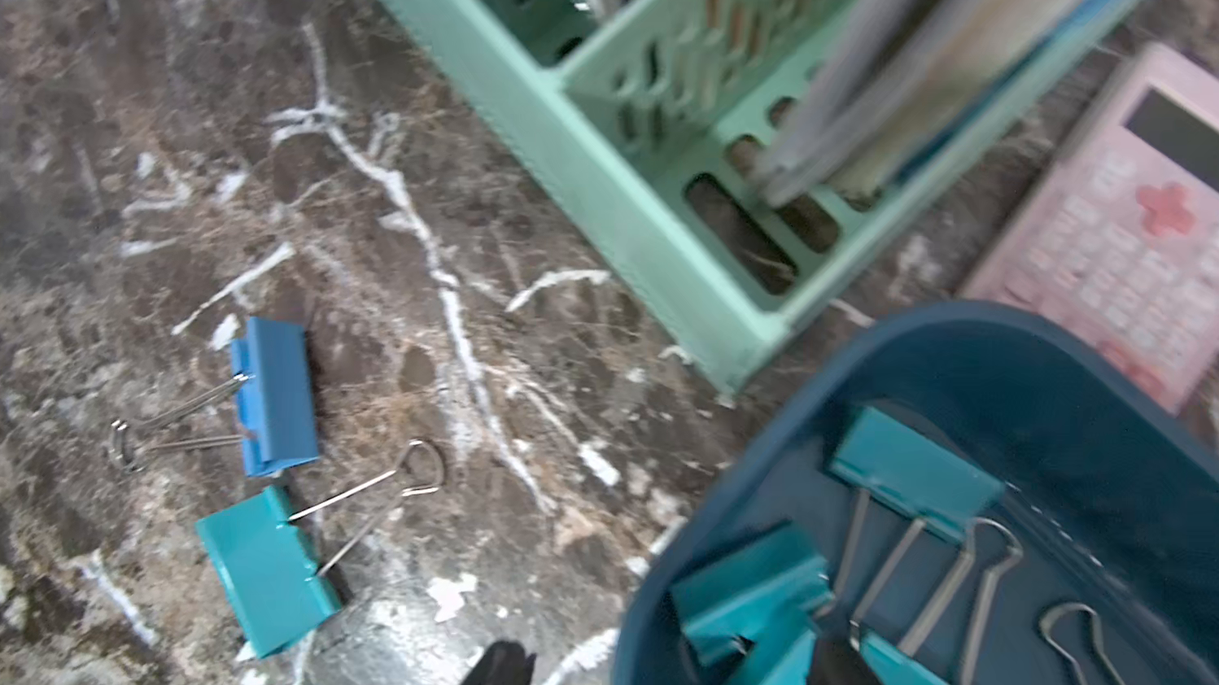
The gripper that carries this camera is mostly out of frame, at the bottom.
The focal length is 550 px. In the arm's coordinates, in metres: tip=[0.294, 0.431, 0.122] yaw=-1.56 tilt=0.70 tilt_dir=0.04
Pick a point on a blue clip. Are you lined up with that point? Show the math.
Blue clip: pixel (728, 598)
Spot straight below the gripper: (668, 592)
Error right in the image ≈ 0.019 m
Error up in the image ≈ 0.000 m
Image right, in the arm's axes = (cos(yaw), sin(yaw)) = (cos(-1.56), sin(-1.56)) = (0.011, -1.000)
Image up, in the arm's axes = (-sin(yaw), cos(yaw)) = (1.000, 0.011)
Move = error right × image right + error up × image up = 0.019 × (0.011, -1.000) + 0.000 × (1.000, 0.011) = (0.000, -0.019) m
Goal = tip + move = (0.294, 0.431) + (0.000, -0.019) = (0.294, 0.412) m
Length of the move = √(0.000² + (-0.019)²) = 0.019 m
Lined up (within 0.02 m)? 0.019 < 0.02, so yes
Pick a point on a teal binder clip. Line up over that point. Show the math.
Teal binder clip: pixel (283, 598)
Spot straight below the gripper: (668, 592)
Error right in the image ≈ -0.135 m
Error up in the image ≈ -0.004 m
Image right, in the arm's axes = (cos(yaw), sin(yaw)) = (cos(-1.56), sin(-1.56)) = (0.011, -1.000)
Image up, in the arm's axes = (-sin(yaw), cos(yaw)) = (1.000, 0.011)
Move = error right × image right + error up × image up = -0.135 × (0.011, -1.000) + (-0.004) × (1.000, 0.011) = (-0.005, 0.135) m
Goal = tip + move = (0.294, 0.431) + (-0.005, 0.135) = (0.289, 0.566) m
Length of the move = √((-0.005)² + 0.135²) = 0.135 m
Lined up before the move (within 0.02 m)? 0.135 ≥ 0.02, so no
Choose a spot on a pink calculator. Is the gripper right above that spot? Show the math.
Pink calculator: pixel (1179, 181)
Spot straight below the gripper: (668, 592)
Error right in the image ≈ 0.192 m
Error up in the image ≈ 0.139 m
Image right, in the arm's axes = (cos(yaw), sin(yaw)) = (cos(-1.56), sin(-1.56)) = (0.011, -1.000)
Image up, in the arm's axes = (-sin(yaw), cos(yaw)) = (1.000, 0.011)
Move = error right × image right + error up × image up = 0.192 × (0.011, -1.000) + 0.139 × (1.000, 0.011) = (0.141, -0.190) m
Goal = tip + move = (0.294, 0.431) + (0.141, -0.190) = (0.435, 0.241) m
Length of the move = √(0.141² + (-0.190)²) = 0.237 m
Lined up (within 0.02 m)? 0.237 ≥ 0.02, so no
